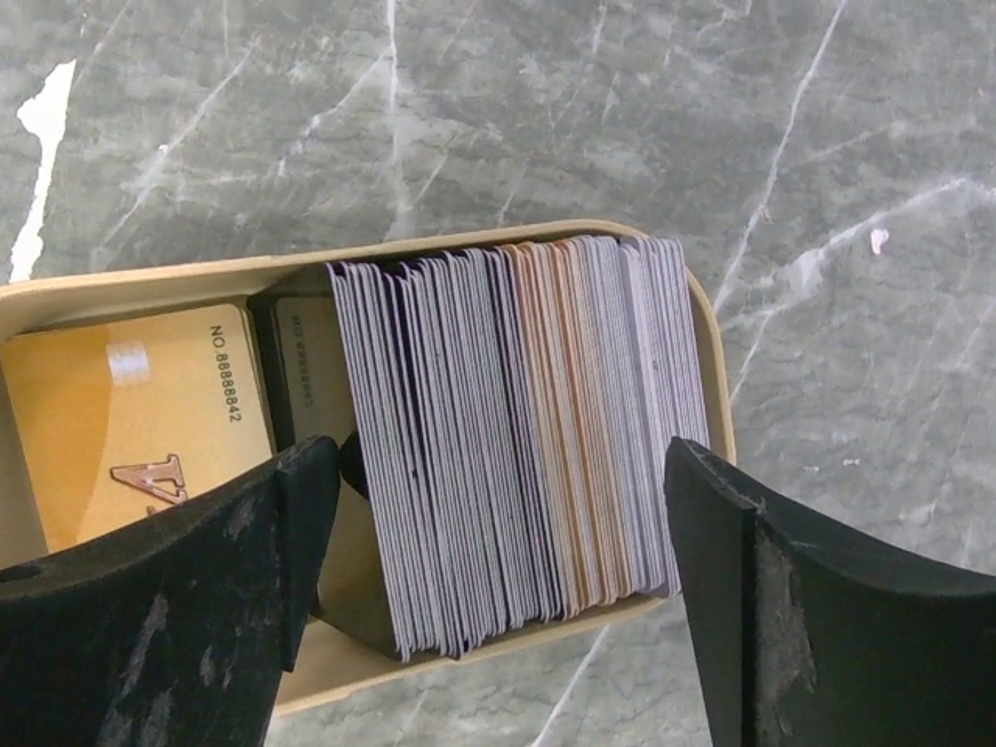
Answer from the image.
Input: To put the gold card near (136, 411) dead centre, is aiming the camera a bit more to the right the correct fix?
Output: No.
Input: If the wrist rolled 180 degrees so the camera is upside down, would the gold card near (136, 411) show up to the right or left of the credit cards near (523, 438)?
Output: Right.
